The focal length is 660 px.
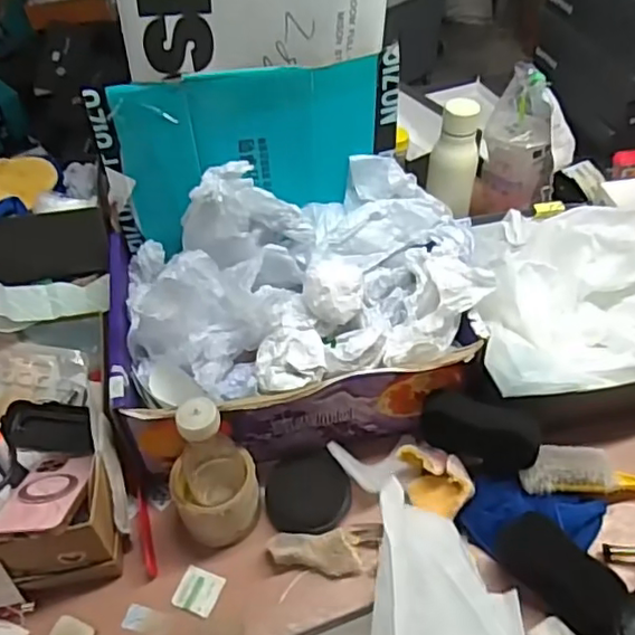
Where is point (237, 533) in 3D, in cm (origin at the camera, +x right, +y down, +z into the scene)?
(-8.6, 23.3, 70.5)

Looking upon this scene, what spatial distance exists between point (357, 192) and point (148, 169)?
0.858 ft

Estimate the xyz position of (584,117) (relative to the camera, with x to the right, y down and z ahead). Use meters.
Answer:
(0.455, -0.341, 1.139)

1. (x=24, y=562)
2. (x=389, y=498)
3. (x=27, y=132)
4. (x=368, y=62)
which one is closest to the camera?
(x=389, y=498)

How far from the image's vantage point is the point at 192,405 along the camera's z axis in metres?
0.613

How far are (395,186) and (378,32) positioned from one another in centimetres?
17.5

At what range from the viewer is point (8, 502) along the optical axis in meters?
0.647

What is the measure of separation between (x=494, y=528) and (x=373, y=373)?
0.205 metres

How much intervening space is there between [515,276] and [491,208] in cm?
22.7

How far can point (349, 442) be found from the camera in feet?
2.525

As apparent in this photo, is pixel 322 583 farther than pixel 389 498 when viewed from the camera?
Yes

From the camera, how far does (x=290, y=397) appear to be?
686 mm

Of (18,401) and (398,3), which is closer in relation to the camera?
(18,401)

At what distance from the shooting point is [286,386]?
0.682 meters

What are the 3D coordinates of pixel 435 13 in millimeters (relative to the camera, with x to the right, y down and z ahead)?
(454, -1171, 2563)

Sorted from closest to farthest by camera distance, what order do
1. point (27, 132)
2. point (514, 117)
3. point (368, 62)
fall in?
point (368, 62) → point (514, 117) → point (27, 132)

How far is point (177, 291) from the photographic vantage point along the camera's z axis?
27.75 inches

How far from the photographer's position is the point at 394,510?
552mm

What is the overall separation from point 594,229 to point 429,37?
2.075m

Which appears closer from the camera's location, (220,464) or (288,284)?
(220,464)

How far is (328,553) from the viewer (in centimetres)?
67.7

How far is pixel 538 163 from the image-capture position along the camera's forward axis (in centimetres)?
93.5

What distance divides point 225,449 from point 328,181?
373 mm
